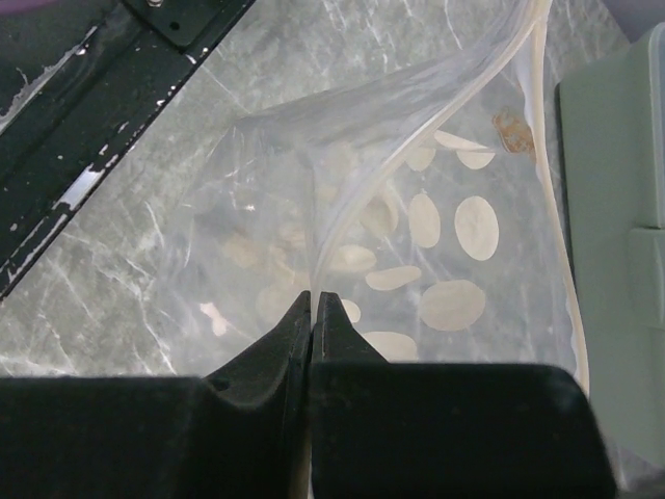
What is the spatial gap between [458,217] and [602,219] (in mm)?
142

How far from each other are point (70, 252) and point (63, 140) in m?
0.075

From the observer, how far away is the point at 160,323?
33.3 centimetres

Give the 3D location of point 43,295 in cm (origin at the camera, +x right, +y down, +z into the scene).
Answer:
(-19.5, 3.1, 30.4)

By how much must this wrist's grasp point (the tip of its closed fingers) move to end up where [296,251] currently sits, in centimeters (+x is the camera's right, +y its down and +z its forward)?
(-2.4, -1.7, 20.8)

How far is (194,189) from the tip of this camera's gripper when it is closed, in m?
0.221

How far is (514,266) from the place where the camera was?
466 millimetres

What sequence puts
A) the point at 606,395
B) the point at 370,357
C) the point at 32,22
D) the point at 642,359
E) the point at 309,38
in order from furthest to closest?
1. the point at 606,395
2. the point at 642,359
3. the point at 309,38
4. the point at 32,22
5. the point at 370,357

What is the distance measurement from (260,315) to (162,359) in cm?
7.8

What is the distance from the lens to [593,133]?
42.7 centimetres

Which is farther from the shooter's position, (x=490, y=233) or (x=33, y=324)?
(x=490, y=233)

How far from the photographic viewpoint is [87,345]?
1.036ft

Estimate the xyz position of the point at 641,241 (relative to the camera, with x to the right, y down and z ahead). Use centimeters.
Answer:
(27.1, -0.7, 38.9)

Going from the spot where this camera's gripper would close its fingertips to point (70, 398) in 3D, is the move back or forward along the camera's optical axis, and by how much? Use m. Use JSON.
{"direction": "back", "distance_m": 0.117}

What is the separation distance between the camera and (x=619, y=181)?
40.8 centimetres

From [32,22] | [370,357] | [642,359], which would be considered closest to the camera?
[370,357]

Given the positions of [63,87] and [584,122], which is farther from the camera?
[584,122]

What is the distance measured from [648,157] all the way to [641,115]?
36 millimetres

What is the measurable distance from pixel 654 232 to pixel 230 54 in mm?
376

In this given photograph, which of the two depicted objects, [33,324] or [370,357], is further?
[33,324]

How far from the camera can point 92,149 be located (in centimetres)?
30.9

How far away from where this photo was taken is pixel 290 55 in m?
0.358

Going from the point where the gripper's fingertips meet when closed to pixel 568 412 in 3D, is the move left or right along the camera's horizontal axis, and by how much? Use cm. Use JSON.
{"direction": "right", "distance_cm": 2.2}

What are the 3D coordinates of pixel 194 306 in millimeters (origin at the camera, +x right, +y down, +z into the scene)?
(-104, 43, 342)

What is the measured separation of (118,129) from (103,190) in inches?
1.74

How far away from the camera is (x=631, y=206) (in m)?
0.401

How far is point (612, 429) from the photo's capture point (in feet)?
1.580
